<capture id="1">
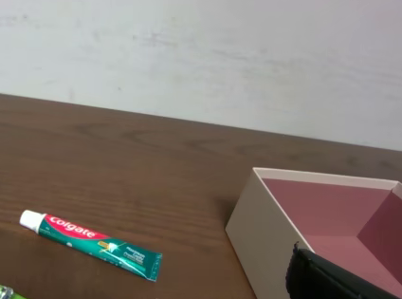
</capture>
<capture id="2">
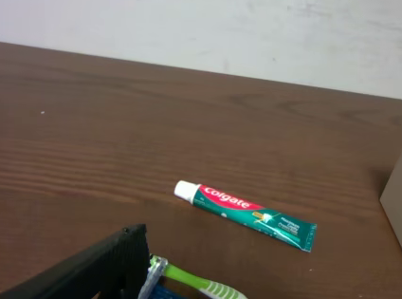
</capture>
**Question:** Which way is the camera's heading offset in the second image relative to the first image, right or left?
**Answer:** left

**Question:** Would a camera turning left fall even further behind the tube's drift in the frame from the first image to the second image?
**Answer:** yes

